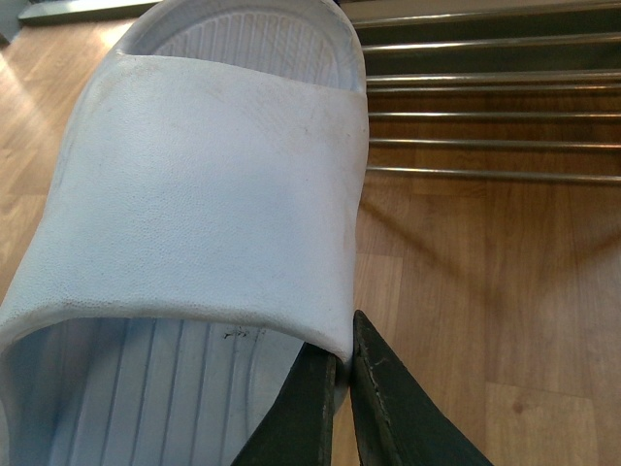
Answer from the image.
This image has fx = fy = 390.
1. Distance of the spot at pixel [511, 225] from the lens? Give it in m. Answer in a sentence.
In this image, the depth of the spot at pixel [511, 225] is roughly 0.542 m.
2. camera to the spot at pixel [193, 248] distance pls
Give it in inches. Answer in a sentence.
From the lens, the spot at pixel [193, 248] is about 2.9 in away.
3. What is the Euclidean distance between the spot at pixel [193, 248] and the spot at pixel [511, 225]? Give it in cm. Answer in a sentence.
The direct distance between the spot at pixel [193, 248] and the spot at pixel [511, 225] works out to 55.9 cm.
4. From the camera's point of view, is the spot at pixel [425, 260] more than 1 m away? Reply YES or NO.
NO
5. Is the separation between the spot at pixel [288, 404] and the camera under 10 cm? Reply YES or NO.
YES
